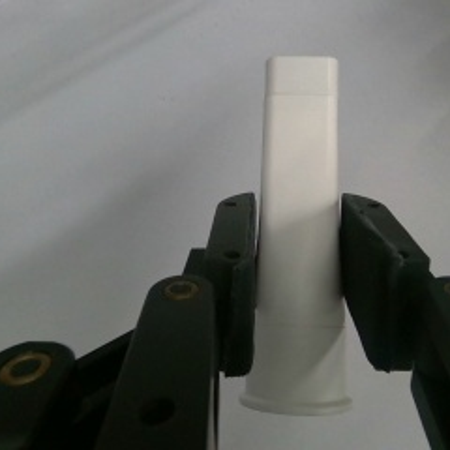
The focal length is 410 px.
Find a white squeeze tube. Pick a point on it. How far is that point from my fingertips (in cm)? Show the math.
Where the fingertips would meet: at (307, 248), depth ≈ 11.2 cm
White squeeze tube: at (295, 377), depth ≈ 9.3 cm
Ahead = object depth - fingertip depth = 9.3 - 11.2 = -1.9 cm
Right of the fingertips ≈ -0.5 cm
Down from the fingertips ≈ 2.8 cm
Distance = sqrt(ahead^2 + right^2 + down^2) = sqrt((-1.9)^2 + (-0.5)^2 + 2.8^2) = 3.4 cm
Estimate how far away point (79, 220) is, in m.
0.15
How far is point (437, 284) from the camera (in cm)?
7.4
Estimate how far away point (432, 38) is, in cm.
24.3
